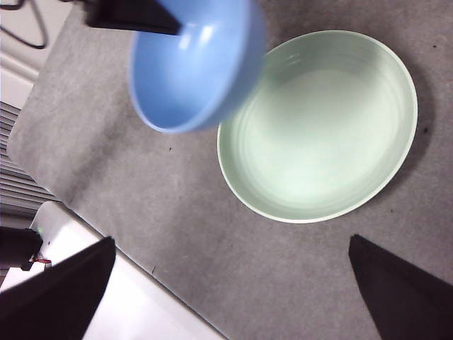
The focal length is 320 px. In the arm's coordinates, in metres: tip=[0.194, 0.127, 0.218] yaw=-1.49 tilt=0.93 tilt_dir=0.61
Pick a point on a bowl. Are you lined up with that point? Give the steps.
Bowl: at (191, 78)
Spot straight below the gripper: (359, 280)
Error right in the image ≈ -0.119 m
Error up in the image ≈ 0.196 m
Image right, in the arm's axes = (cos(yaw), sin(yaw)) = (cos(-1.49), sin(-1.49)) = (0.081, -0.997)
Image up, in the arm's axes = (-sin(yaw), cos(yaw)) = (0.997, 0.081)
Move = error right * image right + error up * image up = -0.119 * (0.081, -0.997) + 0.196 * (0.997, 0.081) = (0.186, 0.135) m
Goal = tip + move = (0.194, 0.127) + (0.186, 0.135) = (0.380, 0.262) m
Distance to move = sqrt(0.186^2 + 0.135^2) = 0.230 m
Lined up (within 0.02 m)? 0.230 >= 0.02, so no
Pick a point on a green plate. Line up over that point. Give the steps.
Green plate: at (321, 134)
Spot straight below the gripper: (359, 280)
Error right in the image ≈ -0.014 m
Error up in the image ≈ 0.139 m
Image right, in the arm's axes = (cos(yaw), sin(yaw)) = (cos(-1.49), sin(-1.49)) = (0.081, -0.997)
Image up, in the arm's axes = (-sin(yaw), cos(yaw)) = (0.997, 0.081)
Move = error right * image right + error up * image up = -0.014 * (0.081, -0.997) + 0.139 * (0.997, 0.081) = (0.137, 0.025) m
Goal = tip + move = (0.194, 0.127) + (0.137, 0.025) = (0.331, 0.152) m
Distance to move = sqrt(0.137^2 + 0.025^2) = 0.139 m
Lined up before moving (within 0.02 m)? 0.139 >= 0.02, so no
